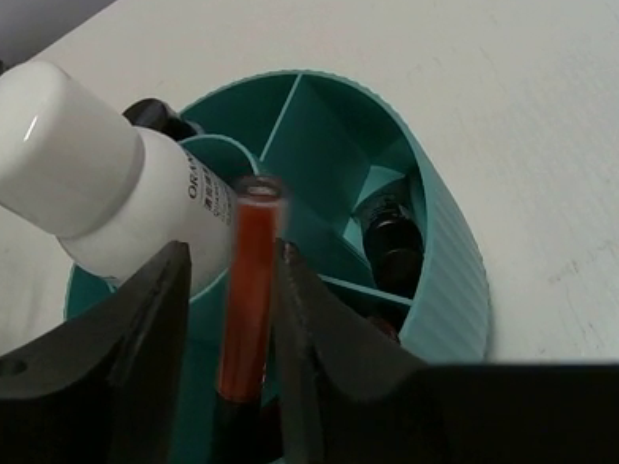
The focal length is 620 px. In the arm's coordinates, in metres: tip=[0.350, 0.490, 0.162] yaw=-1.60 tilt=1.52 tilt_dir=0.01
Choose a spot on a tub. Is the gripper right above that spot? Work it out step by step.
Tub: at (447, 258)
Where the gripper would land: (250, 272)
Error right in the image ~ 0.040 m
Error up in the image ~ 0.013 m
Image right, in the arm's axes = (cos(yaw), sin(yaw)) = (cos(-1.60), sin(-1.60)) = (-0.029, -1.000)
Image up, in the arm's axes = (-sin(yaw), cos(yaw)) = (1.000, -0.029)
Move = error right * image right + error up * image up = 0.040 * (-0.029, -1.000) + 0.013 * (1.000, -0.029) = (0.012, -0.040) m
New position = tip + move = (0.350, 0.490) + (0.012, -0.040) = (0.362, 0.450) m
Length of the move = sqrt(0.012**2 + (-0.040)**2) = 0.042 m
Lined up (within 0.02 m)? 0.042 >= 0.02, so no
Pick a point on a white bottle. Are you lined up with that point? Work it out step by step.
White bottle: at (91, 179)
Where the gripper would land: (250, 272)
Error right in the image ~ -0.022 m
Error up in the image ~ 0.013 m
Image right, in the arm's axes = (cos(yaw), sin(yaw)) = (cos(-1.60), sin(-1.60)) = (-0.029, -1.000)
Image up, in the arm's axes = (-sin(yaw), cos(yaw)) = (1.000, -0.029)
Move = error right * image right + error up * image up = -0.022 * (-0.029, -1.000) + 0.013 * (1.000, -0.029) = (0.014, 0.022) m
New position = tip + move = (0.350, 0.490) + (0.014, 0.022) = (0.364, 0.512) m
Length of the move = sqrt(0.014**2 + 0.022**2) = 0.026 m
Lined up (within 0.02 m)? 0.026 >= 0.02, so no
